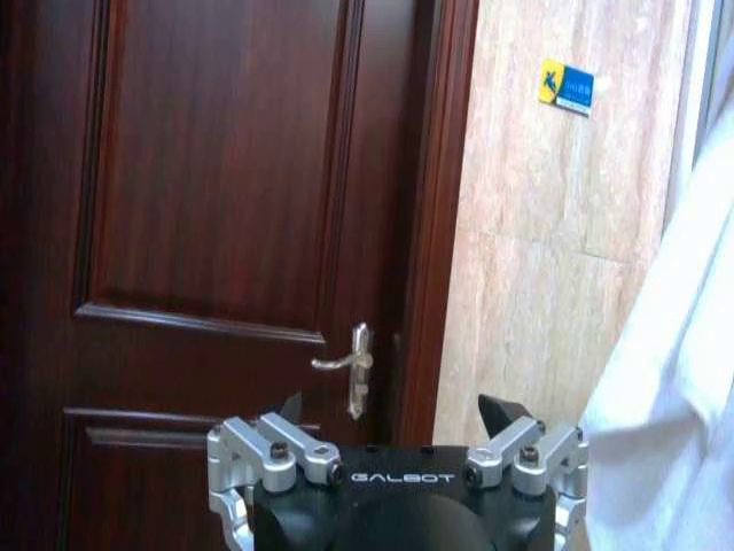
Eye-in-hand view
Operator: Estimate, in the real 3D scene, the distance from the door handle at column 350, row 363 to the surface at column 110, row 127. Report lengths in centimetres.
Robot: 51.2 centimetres.
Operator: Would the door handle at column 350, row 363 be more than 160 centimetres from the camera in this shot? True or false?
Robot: False.
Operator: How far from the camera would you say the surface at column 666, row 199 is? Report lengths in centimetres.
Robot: 80.0 centimetres.
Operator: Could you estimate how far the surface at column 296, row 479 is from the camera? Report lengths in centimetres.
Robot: 13.7 centimetres.
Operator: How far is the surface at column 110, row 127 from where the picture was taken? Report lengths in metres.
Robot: 0.630 metres.
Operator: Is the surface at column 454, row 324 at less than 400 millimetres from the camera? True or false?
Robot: False.
